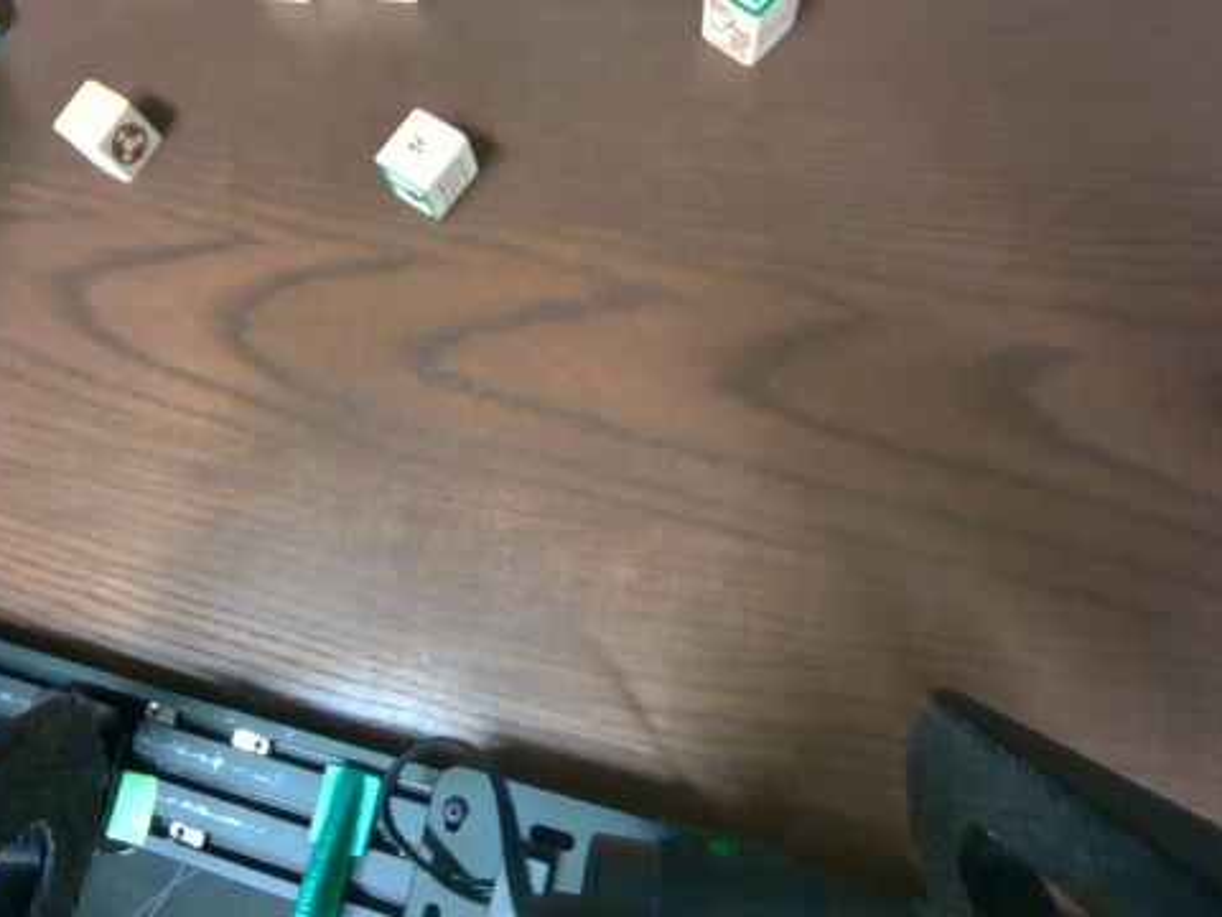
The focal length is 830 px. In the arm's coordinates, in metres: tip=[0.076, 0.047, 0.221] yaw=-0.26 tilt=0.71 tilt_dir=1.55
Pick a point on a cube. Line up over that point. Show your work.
Cube: pixel (423, 161)
Going straight down, the gripper lands at: (611, 700)
Offset right in the picture ≈ -0.073 m
Offset up in the picture ≈ 0.224 m
Picture right, in the arm's axes = (cos(yaw), sin(yaw)) = (cos(-0.26), sin(-0.26)) = (0.966, -0.257)
Picture up, in the arm's axes = (-sin(yaw), cos(yaw)) = (0.257, 0.966)
Move = offset right × picture right + offset up × picture up = -0.073 × (0.966, -0.257) + 0.224 × (0.257, 0.966) = (-0.013, 0.235) m
New position = tip + move = (0.076, 0.047) + (-0.013, 0.235) = (0.063, 0.282) m
Distance to move = √((-0.013)² + 0.235²) = 0.235 m
Already lined up (within 0.02 m)? 0.235 ≥ 0.02, so no
